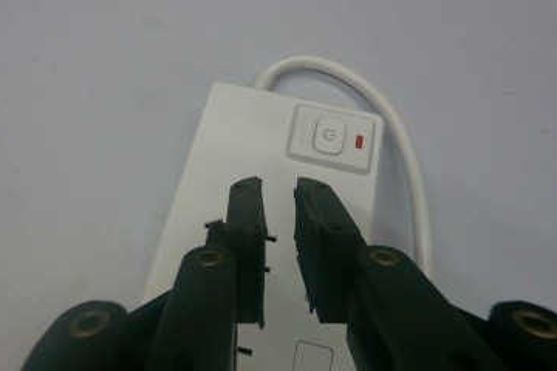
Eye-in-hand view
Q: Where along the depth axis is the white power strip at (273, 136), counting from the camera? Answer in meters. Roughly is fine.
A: 0.15 meters.
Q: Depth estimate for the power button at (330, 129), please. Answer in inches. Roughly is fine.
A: 6 inches.
